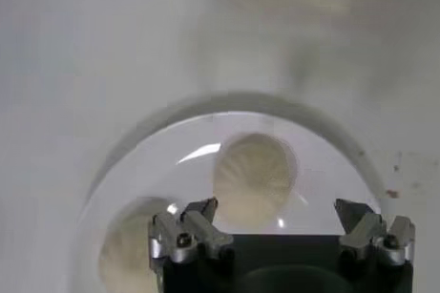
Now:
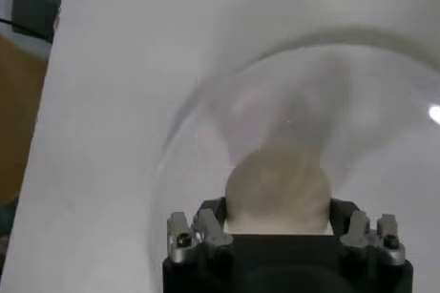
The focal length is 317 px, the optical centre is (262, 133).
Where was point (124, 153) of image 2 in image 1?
[47, 218]
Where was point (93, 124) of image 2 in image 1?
[15, 196]
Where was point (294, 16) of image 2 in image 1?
[188, 88]
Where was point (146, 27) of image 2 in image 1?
[60, 106]
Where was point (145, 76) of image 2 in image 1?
[63, 149]
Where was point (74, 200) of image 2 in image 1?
[0, 269]
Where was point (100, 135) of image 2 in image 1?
[23, 205]
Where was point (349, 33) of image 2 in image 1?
[235, 98]
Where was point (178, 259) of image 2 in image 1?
on the gripper
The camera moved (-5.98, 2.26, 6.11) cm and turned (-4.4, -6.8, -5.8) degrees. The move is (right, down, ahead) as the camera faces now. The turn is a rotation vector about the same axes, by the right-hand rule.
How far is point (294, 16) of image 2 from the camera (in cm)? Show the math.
Match in image 1: (188, 88)
Lens distortion: small
Without the rotation = (188, 88) rotated by (4.4, 6.8, 5.8) degrees = (232, 59)
Parallax in x = 232 - 294 = -62 px
Pixels from centre = 232 - 262 = -30 px
Depth = (focal length × move right - pixels from centre × move ahead) / parallax = (317 × (-5.98) - (-30) × 6.11) / (-62) = (-1895.66 - (-183.3)) / (-62) = -1712.36 / (-62) = 27.6 cm
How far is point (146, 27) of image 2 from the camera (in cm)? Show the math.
Match in image 1: (60, 106)
Lens distortion: small
Without the rotation = (60, 106) rotated by (4.4, 6.8, 5.8) degrees = (112, 66)
Parallax in y = 66 - 27 = 39 px
Pixels from centre = 66 - 133 = -67 px
Depth = (focal length × move down - pixels from centre × move ahead) / parallax = (317 × 2.26 - (-67) × 6.11) / 39 = (716.42 - (-409.37)) / 39 = 1125.79 / 39 = 28.9 cm
